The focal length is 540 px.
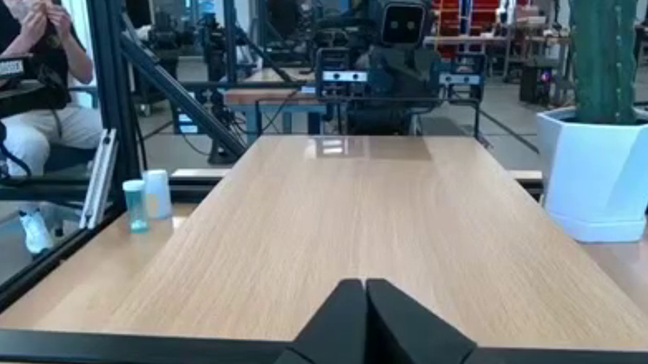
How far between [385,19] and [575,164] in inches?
10.67

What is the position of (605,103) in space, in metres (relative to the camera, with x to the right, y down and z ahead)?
(0.318, -0.089, 0.611)

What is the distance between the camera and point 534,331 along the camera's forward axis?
17.9 cm

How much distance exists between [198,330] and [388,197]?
167mm

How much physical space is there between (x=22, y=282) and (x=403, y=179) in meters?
0.417

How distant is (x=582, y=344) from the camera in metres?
0.171

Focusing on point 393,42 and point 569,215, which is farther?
point 569,215

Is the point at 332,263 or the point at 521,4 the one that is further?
the point at 521,4

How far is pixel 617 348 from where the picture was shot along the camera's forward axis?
16.9 cm

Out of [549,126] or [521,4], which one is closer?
[549,126]

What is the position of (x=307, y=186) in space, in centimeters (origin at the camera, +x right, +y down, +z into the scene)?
(-1.1, 0.3, 34.8)

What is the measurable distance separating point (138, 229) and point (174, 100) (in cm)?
19.6

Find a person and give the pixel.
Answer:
[27,38]

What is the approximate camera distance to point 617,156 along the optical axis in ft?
1.930

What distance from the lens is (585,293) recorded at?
20.4 cm

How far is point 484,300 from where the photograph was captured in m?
0.200

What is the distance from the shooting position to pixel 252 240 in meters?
0.258

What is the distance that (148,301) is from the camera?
202mm
